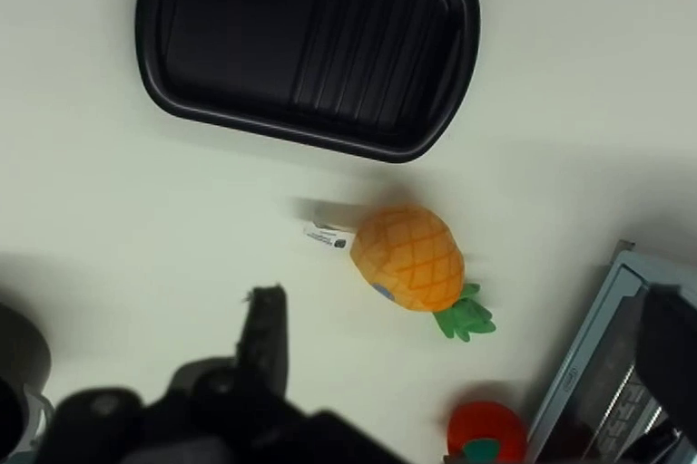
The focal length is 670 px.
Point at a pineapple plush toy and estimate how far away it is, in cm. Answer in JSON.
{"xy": [407, 257], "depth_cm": 52.6}
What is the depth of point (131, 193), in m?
0.538
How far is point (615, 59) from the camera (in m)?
0.577
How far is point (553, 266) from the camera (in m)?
0.656
